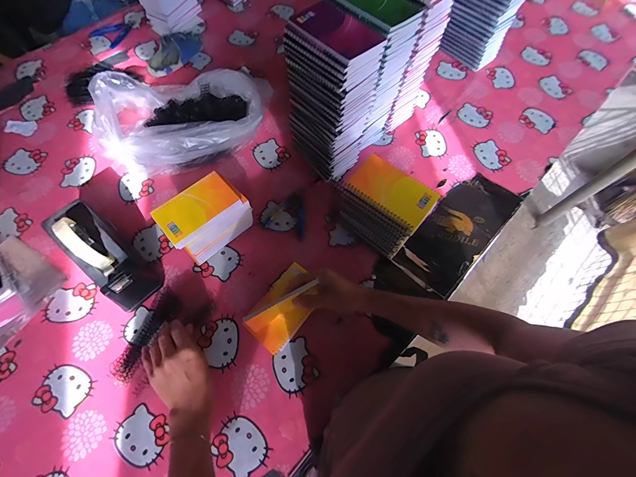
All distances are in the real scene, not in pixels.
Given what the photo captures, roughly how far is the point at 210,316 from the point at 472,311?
44.3 cm

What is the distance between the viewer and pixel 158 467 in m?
0.456

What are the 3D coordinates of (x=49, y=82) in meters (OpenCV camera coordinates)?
(-0.708, -0.411, 0.789)

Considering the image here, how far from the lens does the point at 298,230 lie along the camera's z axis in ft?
2.042

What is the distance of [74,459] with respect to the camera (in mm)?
460

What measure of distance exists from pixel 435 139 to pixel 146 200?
68.4 cm

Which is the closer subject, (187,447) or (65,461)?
(187,447)

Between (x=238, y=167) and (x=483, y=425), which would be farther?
(x=238, y=167)

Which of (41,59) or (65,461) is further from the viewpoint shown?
(41,59)

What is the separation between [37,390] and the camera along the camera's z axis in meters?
0.500

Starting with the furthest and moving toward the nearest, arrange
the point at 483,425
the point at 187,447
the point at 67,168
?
the point at 67,168, the point at 187,447, the point at 483,425

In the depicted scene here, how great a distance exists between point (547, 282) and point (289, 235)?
5.376 ft

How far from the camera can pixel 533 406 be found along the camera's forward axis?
8.31 inches

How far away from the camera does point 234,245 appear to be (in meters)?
0.610

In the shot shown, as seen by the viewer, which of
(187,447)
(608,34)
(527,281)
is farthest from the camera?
(527,281)

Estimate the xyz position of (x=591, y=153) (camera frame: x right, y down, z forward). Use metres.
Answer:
(1.802, -0.558, 1.972)

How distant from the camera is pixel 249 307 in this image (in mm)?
554

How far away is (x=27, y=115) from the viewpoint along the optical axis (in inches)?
29.70

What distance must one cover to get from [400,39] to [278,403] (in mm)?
623

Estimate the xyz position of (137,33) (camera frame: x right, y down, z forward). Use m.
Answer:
(-0.541, -0.612, 0.894)

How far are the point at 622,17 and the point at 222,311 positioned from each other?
1.680m

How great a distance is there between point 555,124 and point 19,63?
4.787ft

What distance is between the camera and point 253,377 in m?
0.509
